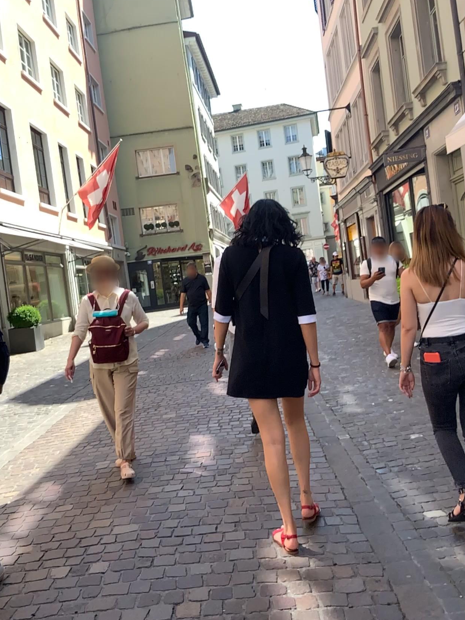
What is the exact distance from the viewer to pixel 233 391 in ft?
9.54

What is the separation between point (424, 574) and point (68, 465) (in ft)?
9.43

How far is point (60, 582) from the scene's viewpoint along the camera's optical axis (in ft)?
9.04

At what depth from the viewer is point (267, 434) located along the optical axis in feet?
9.67

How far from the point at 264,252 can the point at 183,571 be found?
151cm

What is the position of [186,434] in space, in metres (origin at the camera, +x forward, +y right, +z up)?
(5.02, -0.38, -1.03)

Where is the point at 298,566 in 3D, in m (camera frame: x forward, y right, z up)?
(2.71, 0.30, -1.14)

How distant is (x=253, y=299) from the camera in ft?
9.44

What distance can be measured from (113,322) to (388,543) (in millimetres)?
2318

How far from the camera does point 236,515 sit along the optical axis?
3.32m

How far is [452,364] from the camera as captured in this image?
2872mm

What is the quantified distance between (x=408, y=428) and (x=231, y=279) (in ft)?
7.86

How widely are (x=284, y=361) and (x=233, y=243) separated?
634mm

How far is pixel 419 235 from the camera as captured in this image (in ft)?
9.53

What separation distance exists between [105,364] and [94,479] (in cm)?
79

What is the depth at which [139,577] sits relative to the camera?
8.97ft

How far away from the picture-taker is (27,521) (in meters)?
3.55

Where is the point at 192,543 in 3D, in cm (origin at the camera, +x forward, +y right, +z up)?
(302, -20, -116)
